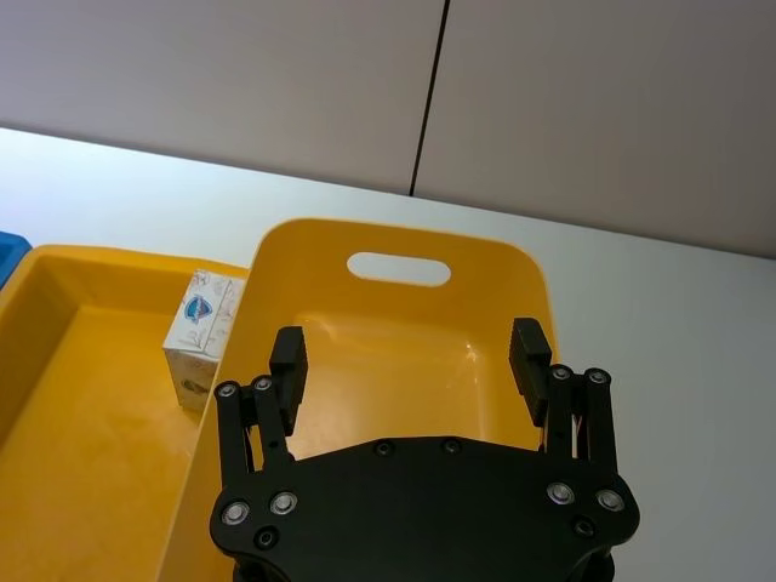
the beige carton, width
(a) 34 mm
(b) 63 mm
a
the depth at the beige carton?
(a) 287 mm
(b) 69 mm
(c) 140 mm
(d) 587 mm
a
